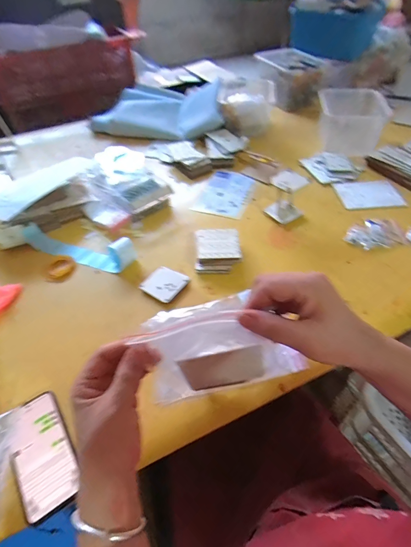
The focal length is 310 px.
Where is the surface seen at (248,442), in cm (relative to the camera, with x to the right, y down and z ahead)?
(7.7, 30.0, 55.8)

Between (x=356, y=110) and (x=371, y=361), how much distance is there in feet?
3.382

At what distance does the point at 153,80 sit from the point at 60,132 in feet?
5.244

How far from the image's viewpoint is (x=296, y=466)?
53.4 centimetres

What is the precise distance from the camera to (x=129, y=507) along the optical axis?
0.302 m

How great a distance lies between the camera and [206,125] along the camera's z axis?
107.2 cm

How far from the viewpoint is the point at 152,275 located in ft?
2.144

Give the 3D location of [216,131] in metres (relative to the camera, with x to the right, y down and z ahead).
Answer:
(0.036, -0.479, 1.061)

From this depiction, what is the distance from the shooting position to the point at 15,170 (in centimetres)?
100.8

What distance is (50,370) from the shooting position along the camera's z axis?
55.2 cm

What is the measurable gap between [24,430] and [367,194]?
92.9cm

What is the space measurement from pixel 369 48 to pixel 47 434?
73.40 inches

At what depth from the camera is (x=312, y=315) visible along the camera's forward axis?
27.7 cm

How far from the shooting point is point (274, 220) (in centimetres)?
77.0

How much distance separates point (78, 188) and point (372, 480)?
872mm

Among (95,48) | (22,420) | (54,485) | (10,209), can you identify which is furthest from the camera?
(95,48)

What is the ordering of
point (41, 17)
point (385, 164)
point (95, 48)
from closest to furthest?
point (385, 164)
point (95, 48)
point (41, 17)

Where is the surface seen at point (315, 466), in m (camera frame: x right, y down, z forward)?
(0.186, 0.326, 0.531)

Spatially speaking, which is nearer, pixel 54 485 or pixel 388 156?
pixel 54 485

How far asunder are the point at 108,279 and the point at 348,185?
0.688 metres

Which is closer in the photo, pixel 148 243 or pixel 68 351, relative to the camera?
pixel 68 351

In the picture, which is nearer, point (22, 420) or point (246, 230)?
point (22, 420)

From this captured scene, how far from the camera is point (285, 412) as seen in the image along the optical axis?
57.5 cm
